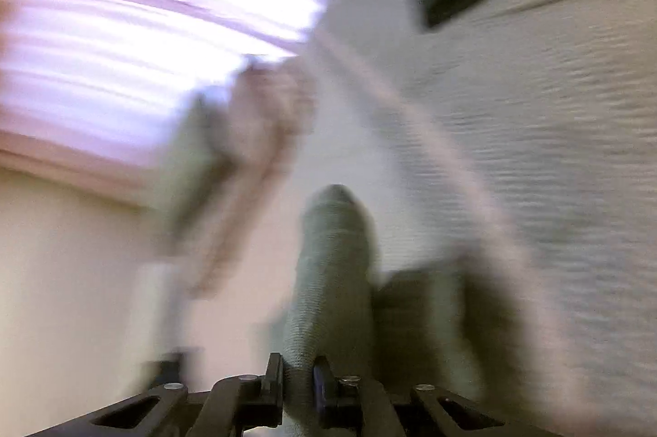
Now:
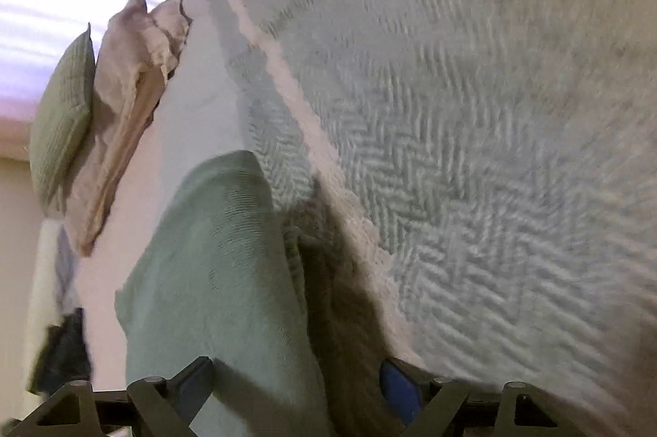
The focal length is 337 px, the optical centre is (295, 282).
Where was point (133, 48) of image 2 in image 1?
[258, 103]
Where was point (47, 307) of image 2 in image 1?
[155, 343]
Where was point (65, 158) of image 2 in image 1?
[192, 202]
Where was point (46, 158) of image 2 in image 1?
[172, 201]
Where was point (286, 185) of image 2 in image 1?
[443, 228]
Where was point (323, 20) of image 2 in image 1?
[453, 86]
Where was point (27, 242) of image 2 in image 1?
[137, 281]
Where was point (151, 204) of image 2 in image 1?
[290, 249]
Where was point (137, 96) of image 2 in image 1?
[266, 149]
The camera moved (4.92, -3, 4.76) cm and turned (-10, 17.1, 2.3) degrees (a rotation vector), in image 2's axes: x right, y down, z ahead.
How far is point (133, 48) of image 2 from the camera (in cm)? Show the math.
In image 1: (258, 103)
Lens distortion: too large to triangulate
Depth ≈ 57.5 cm
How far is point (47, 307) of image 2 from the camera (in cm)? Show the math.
In image 1: (155, 343)
Lens distortion: too large to triangulate
Depth ≈ 135.1 cm
